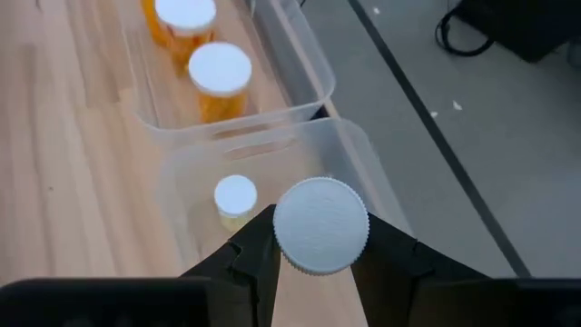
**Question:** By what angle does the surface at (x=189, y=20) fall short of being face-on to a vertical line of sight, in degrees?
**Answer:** 6

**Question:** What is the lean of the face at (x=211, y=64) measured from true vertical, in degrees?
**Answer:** 84

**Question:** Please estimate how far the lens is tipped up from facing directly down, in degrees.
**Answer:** 26

